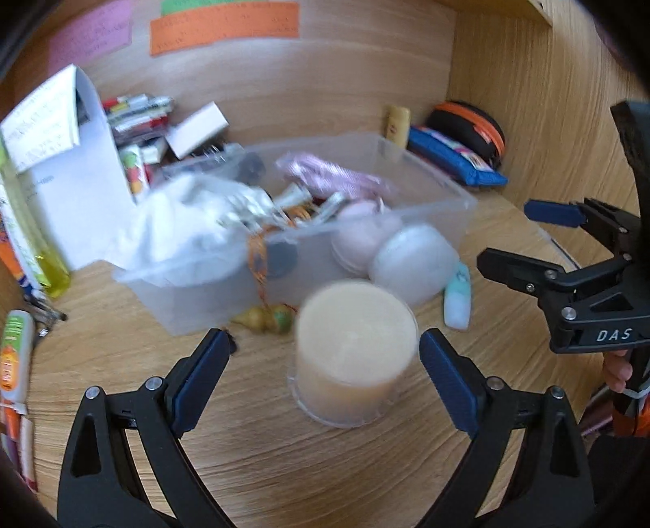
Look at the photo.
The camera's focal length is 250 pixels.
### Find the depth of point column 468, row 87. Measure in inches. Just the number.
13.1

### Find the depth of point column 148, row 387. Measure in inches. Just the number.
2.4

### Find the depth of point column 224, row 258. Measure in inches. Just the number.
4.9

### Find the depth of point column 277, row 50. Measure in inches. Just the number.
9.9

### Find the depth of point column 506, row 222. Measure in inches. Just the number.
11.8

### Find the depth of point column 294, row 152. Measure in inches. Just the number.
9.8

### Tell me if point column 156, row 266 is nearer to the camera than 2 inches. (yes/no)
No.

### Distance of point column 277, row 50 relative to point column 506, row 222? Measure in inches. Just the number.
16.4

